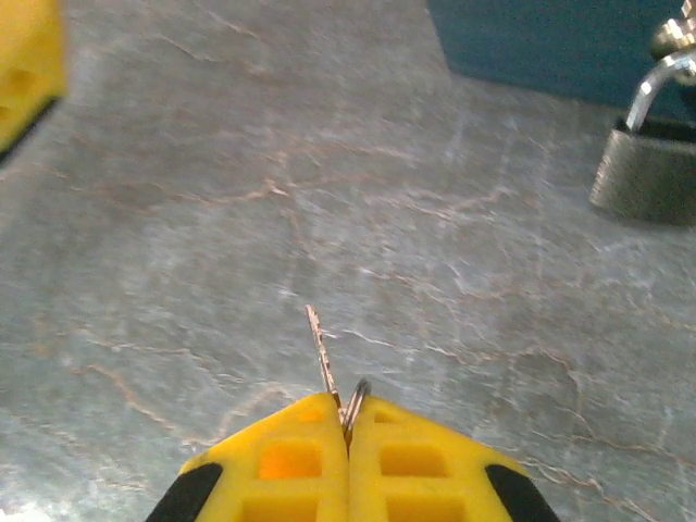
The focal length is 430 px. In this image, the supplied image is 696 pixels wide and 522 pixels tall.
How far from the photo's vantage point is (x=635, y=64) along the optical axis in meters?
0.123

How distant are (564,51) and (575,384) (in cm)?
10.7

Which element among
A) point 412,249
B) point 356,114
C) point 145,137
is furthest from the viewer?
point 145,137

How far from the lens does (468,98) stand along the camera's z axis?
0.173 m

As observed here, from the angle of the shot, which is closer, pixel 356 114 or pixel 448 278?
pixel 448 278

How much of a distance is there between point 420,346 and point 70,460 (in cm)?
20.4

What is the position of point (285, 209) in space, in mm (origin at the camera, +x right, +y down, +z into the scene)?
(-31, -22, 199)

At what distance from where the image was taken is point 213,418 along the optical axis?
0.195 meters

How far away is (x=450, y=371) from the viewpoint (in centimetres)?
15.7

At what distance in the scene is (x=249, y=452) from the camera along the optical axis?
6.8 cm

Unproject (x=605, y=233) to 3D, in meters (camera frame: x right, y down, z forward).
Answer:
(0.087, -0.008, 0.145)

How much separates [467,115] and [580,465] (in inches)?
5.23

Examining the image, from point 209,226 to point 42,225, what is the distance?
0.140m

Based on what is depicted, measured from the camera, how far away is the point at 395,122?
184 mm

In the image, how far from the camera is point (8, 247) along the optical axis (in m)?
0.283

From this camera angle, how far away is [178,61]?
0.247 m

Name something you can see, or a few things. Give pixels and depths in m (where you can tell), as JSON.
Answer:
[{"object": "padlock", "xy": [650, 174], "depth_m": 0.124}, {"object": "key", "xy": [323, 353]}]

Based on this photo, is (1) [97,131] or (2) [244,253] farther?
(1) [97,131]
